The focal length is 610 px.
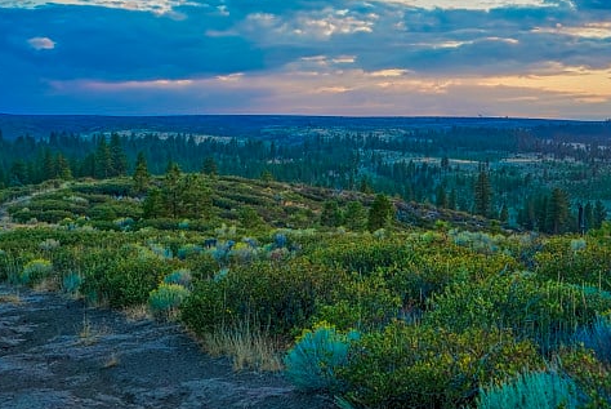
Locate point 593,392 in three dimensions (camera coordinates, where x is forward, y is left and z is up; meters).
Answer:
(3.71, -1.73, -1.13)

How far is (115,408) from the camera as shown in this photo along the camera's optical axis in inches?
267

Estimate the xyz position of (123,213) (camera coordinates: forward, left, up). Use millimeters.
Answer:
(40644, 11806, -548)

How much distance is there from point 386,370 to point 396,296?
3.15m

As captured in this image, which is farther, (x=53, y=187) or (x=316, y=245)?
(x=53, y=187)

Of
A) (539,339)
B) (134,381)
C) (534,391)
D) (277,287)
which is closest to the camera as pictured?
(534,391)

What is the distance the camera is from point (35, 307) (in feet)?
42.3

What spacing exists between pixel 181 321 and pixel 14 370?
8.36ft

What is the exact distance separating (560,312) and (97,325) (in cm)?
766

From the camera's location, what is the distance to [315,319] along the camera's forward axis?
7.98 metres

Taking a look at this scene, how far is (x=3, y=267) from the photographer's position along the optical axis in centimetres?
1772

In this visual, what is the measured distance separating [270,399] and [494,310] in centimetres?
280

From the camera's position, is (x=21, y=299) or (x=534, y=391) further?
(x=21, y=299)

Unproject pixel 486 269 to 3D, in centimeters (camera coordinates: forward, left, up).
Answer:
(981, -290, -103)

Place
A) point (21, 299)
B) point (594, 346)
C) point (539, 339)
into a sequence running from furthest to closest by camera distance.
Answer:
point (21, 299), point (539, 339), point (594, 346)

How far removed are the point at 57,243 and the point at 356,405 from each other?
718 inches

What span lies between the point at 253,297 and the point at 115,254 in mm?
8219

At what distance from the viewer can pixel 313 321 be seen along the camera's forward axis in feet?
25.8

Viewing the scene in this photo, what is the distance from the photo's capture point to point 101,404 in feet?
22.6

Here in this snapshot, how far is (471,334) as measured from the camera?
6.06m

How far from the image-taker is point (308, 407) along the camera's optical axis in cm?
627

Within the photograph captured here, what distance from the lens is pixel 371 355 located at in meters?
5.83

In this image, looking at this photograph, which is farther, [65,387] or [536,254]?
[536,254]
